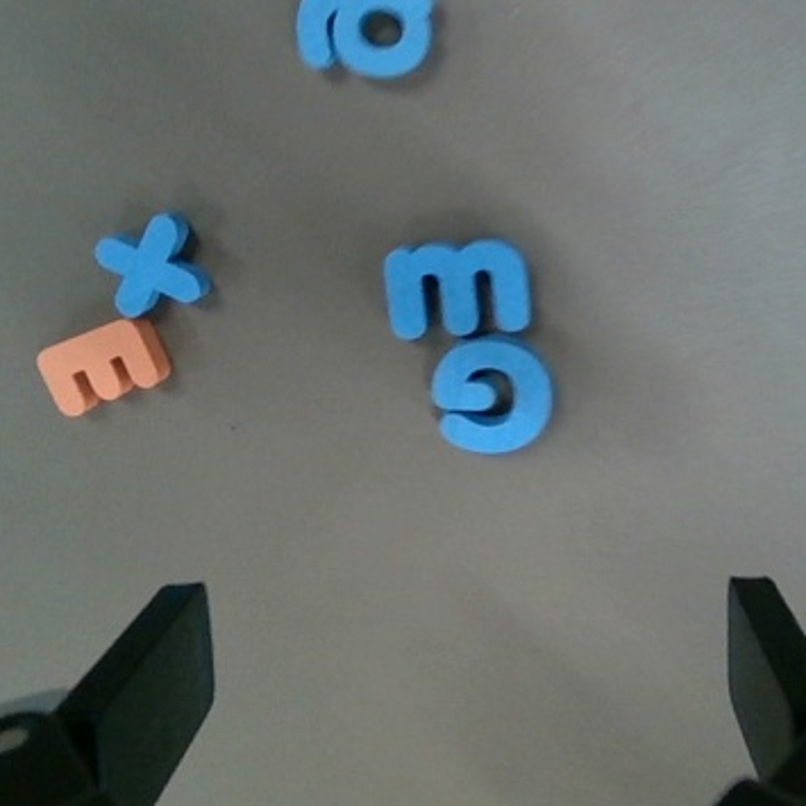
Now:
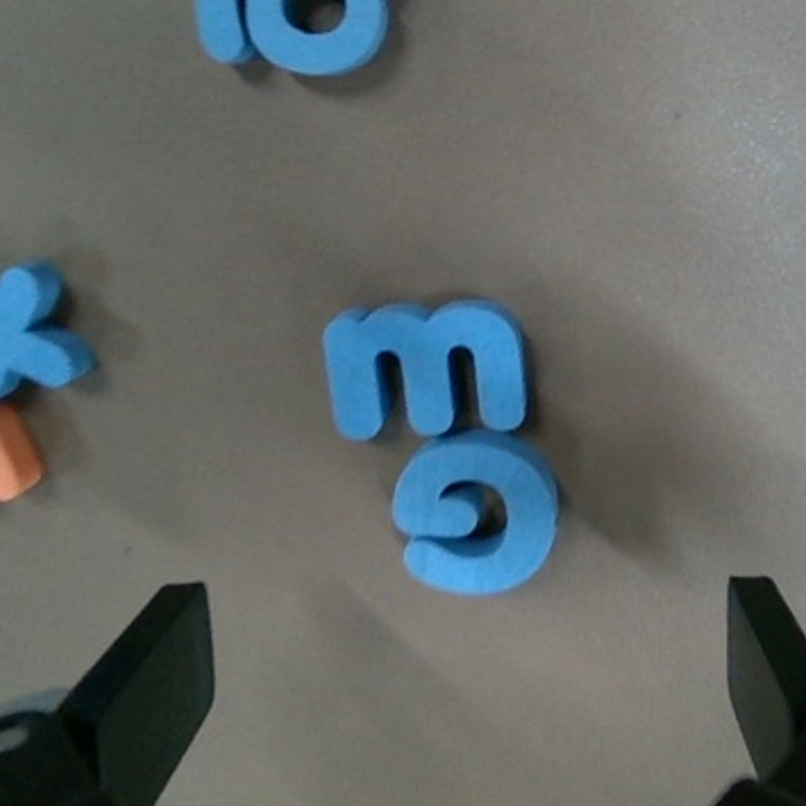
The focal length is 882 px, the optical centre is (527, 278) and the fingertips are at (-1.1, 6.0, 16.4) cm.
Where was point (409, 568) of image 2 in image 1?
[444, 434]
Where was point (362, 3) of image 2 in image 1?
[415, 27]
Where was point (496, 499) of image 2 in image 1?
[508, 382]
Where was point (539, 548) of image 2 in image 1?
[539, 418]
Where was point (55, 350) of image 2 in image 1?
[187, 276]
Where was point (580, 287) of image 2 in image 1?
[568, 229]
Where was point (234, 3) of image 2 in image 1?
[325, 26]
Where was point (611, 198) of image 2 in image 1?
[590, 165]
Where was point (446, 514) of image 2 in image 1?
[471, 394]
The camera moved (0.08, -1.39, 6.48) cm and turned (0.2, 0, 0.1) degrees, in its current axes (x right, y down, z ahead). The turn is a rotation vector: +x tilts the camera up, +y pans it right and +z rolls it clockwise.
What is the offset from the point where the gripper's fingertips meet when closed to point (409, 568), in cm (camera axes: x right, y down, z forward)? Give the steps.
In image 1: (444, 434)
Lens distortion: small
Corrected for the turn = (444, 434) rotated by (-0.2, 0, -0.1) degrees = (444, 437)
Parallax in y = 437 - 568 = -131 px
Pixels from centre = 437 - 278 = 159 px
Depth = (focal length * move down - pixels from centre * move ahead) / parallax = (882 * (-1.39) - 159 * 6.48) / (-131) = (-1225.98 - 1030.32) / (-131) = -2256.3 / (-131) = 17.2 cm
Right of the camera = (x - centre x) * depth / focal length = (409 - 527) * 17.2 / 882 = -2.3 cm
Down from the camera = (y - centre y) * depth / focal length = (568 - 278) * 17.2 / 882 = 5.7 cm
From the fingertips = (right, down, depth) - fingertips = (-2.3, 5.7, 17.2) - (-1.1, 6.0, 16.4) = (-1.2, -0.3, 0.8) cm
If I closed now, would that point be between the fingertips? maybe
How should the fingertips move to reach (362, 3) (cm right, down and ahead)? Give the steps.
In image 1: (415, 27)
Lens distortion: small
Corrected for the turn = (415, 27) rotated by (-0.2, 0, -0.1) degrees = (415, 31)
Parallax in x = 415 - 362 = 53 px
Pixels from centre = 415 - 527 = -112 px
Depth = (focal length * move right - pixels from centre * move ahead) / parallax = (882 * 0.08 - (-112) * 6.48) / 53 = (70.56 - (-725.76)) / 53 = 796.32 / 53 = 15.0 cm
Right of the camera = (x - centre x) * depth / focal length = (362 - 527) * 15.0 / 882 = -2.8 cm
Down from the camera = (y - centre y) * depth / focal length = (3 - 278) * 15.0 / 882 = -4.7 cm
From the fingertips = (right, down, depth) - fingertips = (-2.8, -4.7, 15.0) - (-1.1, 6.0, 16.4) = (-1.7, -10.7, -1.4) cm
If I closed now, would that point be between the fingertips? no
